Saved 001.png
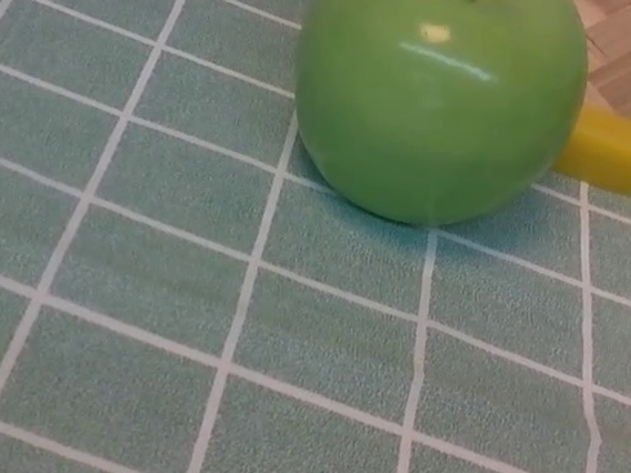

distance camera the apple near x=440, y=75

29.7 centimeters

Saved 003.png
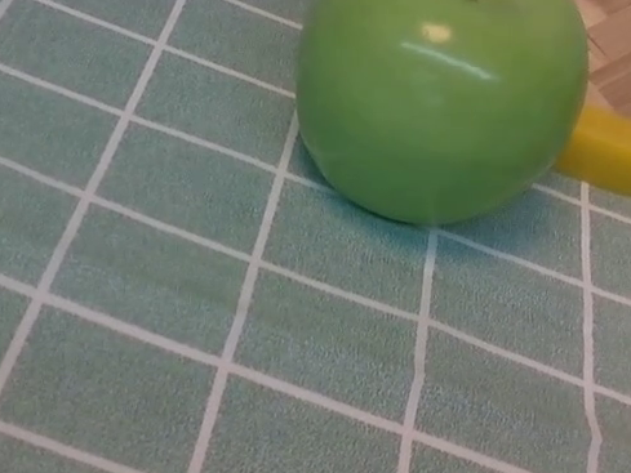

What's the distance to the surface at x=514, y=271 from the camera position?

34.6 centimeters

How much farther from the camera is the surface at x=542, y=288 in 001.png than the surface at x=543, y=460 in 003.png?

4.9 centimeters

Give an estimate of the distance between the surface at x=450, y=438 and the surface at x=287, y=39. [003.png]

15.9 centimeters

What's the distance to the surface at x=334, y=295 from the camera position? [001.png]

31.1 centimeters

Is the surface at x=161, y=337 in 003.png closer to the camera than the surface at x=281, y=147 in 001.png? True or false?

True

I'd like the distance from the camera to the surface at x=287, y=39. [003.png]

39.0 centimeters

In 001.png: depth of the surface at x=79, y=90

33.4 centimeters

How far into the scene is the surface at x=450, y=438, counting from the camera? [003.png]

28.9 centimeters

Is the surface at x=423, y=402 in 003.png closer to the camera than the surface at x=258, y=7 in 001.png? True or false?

True

